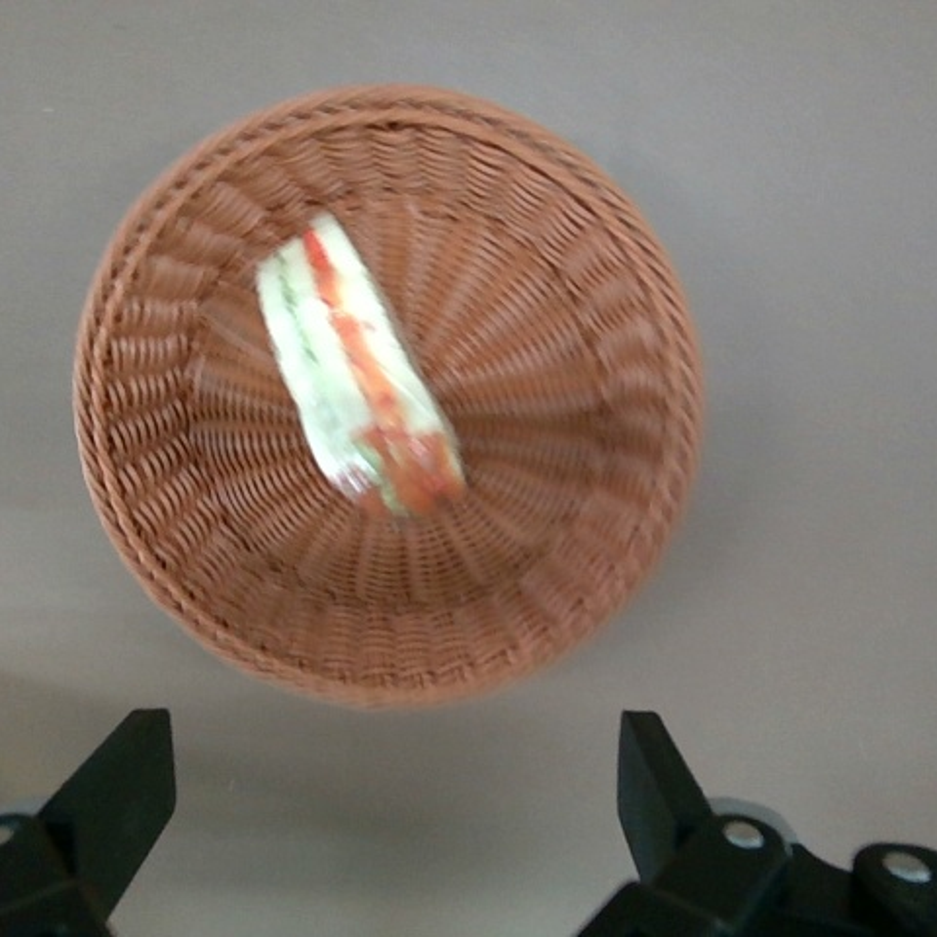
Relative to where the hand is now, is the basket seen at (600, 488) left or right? right
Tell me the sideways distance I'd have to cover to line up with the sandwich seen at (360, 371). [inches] left by 1.0 in
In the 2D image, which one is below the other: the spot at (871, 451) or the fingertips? the fingertips
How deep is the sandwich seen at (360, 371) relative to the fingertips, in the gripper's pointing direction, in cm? 14.8 cm
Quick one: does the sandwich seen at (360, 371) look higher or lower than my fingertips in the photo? higher
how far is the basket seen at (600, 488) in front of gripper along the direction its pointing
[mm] 237 mm
